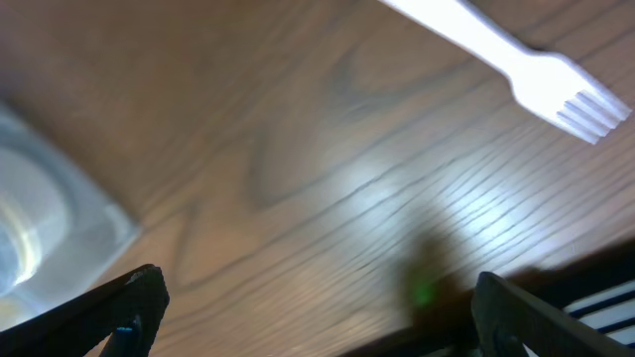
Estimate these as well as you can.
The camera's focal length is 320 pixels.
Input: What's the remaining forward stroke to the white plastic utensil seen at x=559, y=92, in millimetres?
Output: 99 mm.
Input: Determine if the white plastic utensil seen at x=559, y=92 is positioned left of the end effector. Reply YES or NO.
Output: NO.
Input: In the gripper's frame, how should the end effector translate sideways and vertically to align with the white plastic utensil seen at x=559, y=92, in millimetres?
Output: Right 127 mm; up 42 mm.
